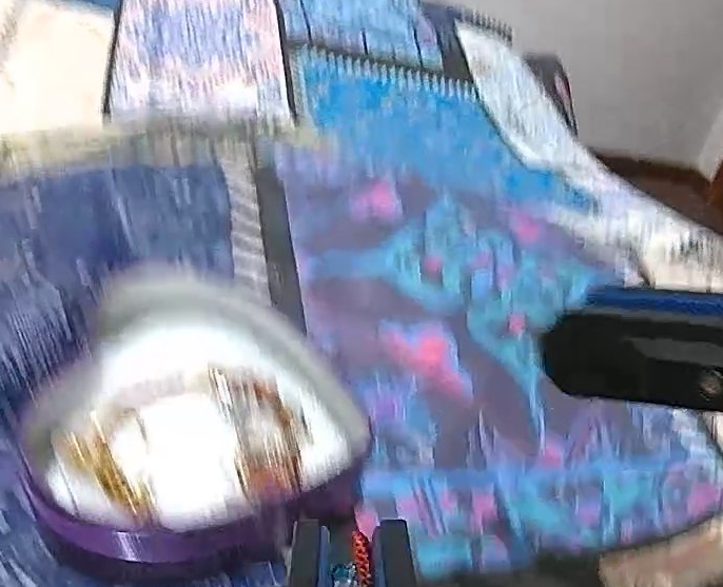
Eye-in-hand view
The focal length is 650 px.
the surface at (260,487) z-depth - 0.168 m.
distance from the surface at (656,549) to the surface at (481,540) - 0.077 m.
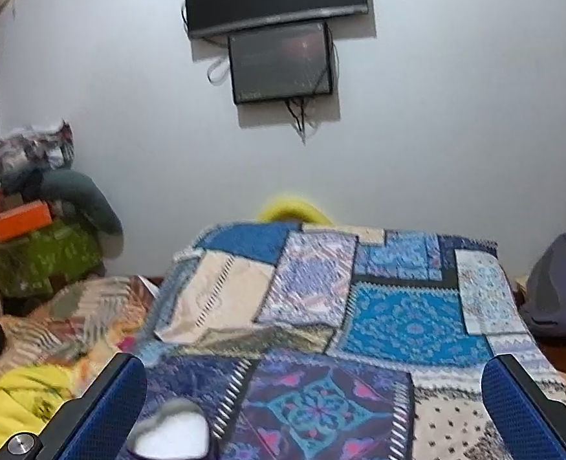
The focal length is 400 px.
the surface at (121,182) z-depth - 1.818 m.
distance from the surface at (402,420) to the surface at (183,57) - 1.630 m.
